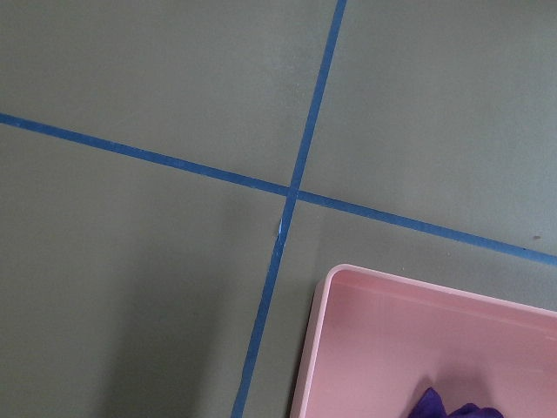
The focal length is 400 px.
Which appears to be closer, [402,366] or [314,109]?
[402,366]

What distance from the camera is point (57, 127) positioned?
0.408 metres

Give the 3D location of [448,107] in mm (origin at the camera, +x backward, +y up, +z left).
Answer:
(-439, 109, -184)

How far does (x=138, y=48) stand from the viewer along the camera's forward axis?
0.429m

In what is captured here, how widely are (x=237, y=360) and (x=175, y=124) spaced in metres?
0.242

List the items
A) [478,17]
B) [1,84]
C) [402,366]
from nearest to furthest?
[402,366] < [1,84] < [478,17]

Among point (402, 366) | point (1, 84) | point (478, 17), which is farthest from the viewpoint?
point (478, 17)

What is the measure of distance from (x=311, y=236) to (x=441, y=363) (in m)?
0.174

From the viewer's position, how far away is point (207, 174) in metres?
0.409

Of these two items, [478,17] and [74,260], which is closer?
[74,260]

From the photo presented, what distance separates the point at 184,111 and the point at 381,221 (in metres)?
0.234

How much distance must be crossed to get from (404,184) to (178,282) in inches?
9.79

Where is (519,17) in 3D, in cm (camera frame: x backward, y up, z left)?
(-46.4, 22.0, -27.8)

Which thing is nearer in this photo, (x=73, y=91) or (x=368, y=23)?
(x=73, y=91)

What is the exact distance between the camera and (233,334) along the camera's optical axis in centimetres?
38.2

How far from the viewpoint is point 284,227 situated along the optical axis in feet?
1.324

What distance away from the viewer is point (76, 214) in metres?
0.393

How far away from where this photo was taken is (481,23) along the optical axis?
0.460 metres

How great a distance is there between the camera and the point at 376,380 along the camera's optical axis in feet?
1.247

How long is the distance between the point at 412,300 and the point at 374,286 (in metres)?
0.045

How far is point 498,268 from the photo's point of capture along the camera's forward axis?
40.9cm

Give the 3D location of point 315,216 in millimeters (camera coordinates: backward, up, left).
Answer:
(-408, -9, -36)

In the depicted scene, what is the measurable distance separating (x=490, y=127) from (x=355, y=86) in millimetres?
153
